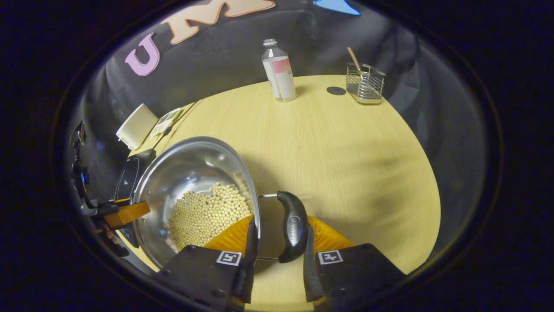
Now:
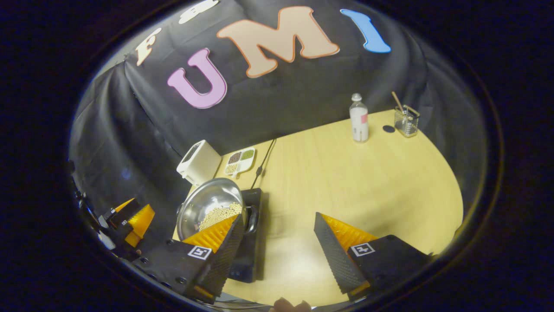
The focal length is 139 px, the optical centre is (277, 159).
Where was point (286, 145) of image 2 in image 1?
[205, 104]
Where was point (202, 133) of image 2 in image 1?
[146, 98]
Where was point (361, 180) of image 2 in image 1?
[252, 148]
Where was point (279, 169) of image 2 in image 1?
[186, 130]
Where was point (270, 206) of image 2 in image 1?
hidden
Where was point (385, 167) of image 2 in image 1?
[300, 135]
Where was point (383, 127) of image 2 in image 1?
[328, 88]
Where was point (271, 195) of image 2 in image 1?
hidden
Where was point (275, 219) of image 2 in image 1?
hidden
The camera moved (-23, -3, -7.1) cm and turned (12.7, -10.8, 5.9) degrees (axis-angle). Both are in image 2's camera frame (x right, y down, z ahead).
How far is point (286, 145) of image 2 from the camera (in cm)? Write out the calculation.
Same point in image 1: (205, 104)
Lens distortion: too large to triangulate
Depth by eye ~ 59.4 cm
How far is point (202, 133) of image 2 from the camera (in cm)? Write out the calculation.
Same point in image 1: (146, 98)
Lens distortion: too large to triangulate
Depth by eye ~ 60.5 cm
